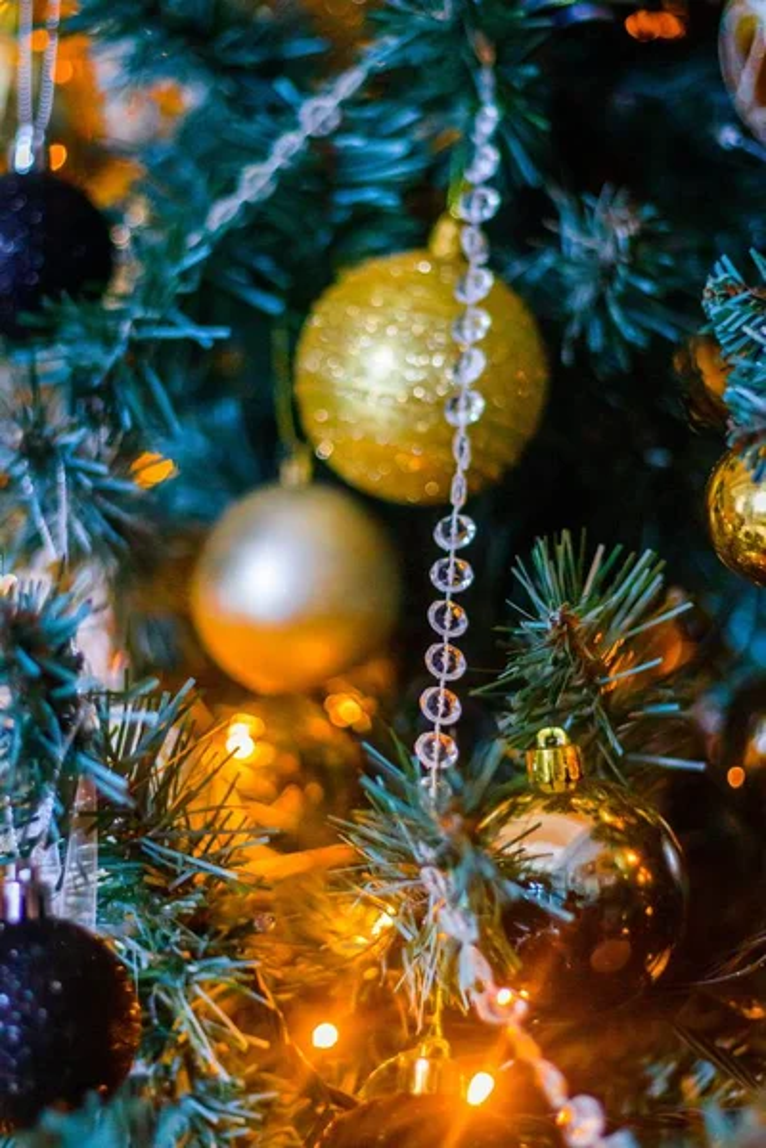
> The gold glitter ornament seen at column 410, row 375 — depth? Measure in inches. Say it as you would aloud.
Twenty inches
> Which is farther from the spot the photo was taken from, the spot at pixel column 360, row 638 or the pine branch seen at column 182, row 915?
The spot at pixel column 360, row 638
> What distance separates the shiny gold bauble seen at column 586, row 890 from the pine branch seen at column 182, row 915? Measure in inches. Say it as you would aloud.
Four inches
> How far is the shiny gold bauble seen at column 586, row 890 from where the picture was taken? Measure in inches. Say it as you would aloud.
Seventeen inches
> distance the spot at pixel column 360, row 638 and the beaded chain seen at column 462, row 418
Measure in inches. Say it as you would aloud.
Four inches
